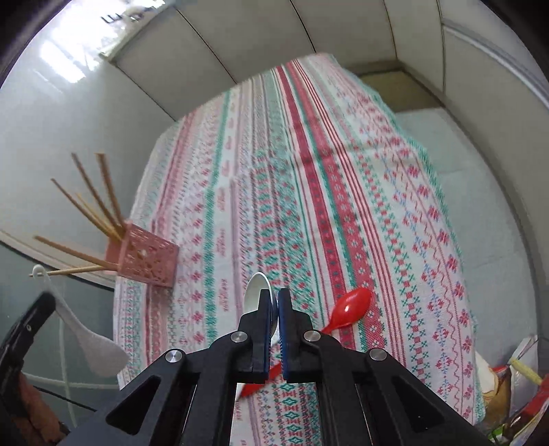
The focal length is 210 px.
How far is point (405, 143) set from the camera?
8.58 inches

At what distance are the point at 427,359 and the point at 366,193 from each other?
7.55 inches

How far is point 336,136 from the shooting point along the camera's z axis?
0.27 metres

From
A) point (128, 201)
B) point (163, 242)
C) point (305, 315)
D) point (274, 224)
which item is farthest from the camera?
point (128, 201)

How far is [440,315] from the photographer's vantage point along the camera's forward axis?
0.15 meters

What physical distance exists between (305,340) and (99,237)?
0.72m

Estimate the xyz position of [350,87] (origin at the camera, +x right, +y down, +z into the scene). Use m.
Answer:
(0.140, -0.289, 0.302)

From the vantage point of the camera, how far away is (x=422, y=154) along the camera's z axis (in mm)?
199

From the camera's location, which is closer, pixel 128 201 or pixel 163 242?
pixel 163 242

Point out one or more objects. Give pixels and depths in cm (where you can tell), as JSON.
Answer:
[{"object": "red spoon", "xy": [353, 303], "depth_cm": 18.6}, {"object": "white spoon", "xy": [256, 286]}, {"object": "striped tablecloth", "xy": [308, 171], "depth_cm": 26.6}]

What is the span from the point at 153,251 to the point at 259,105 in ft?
1.18

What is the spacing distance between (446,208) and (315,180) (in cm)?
17.1

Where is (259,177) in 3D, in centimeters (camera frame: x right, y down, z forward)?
(-2.4, -9.2, 29.7)

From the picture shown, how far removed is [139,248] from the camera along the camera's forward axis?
0.25m

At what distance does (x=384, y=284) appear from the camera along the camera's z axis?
0.18 m

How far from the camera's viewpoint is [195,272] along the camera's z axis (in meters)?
0.29

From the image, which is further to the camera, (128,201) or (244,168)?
(128,201)

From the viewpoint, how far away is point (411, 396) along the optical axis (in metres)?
0.04
